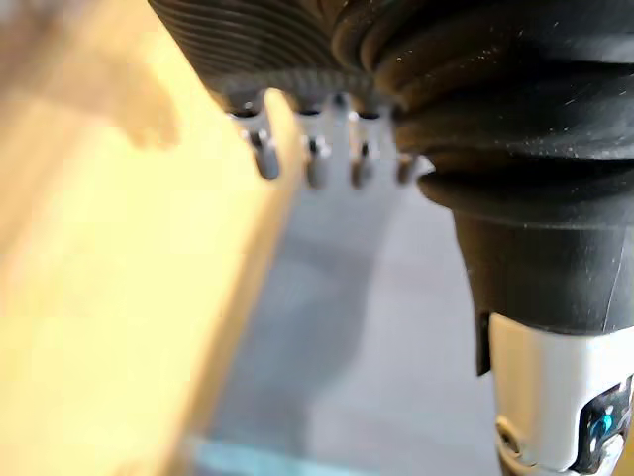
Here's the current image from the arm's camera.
How far away does the surface at [42, 38] sit from the point where this was shot? A rough figure will do.
Around 144 mm.
Of the two, the surface at [16, 165] and the surface at [521, 379], which is closest to the camera?
The surface at [521, 379] sits closer.
Is the distance from the camera to the surface at [174, 100] smaller than the distance from the camera to the surface at [551, 87]?
No
Give the depth of the surface at [620, 298] relative to the camera. A rough figure will do.
The surface at [620, 298] sits about 53 mm away.
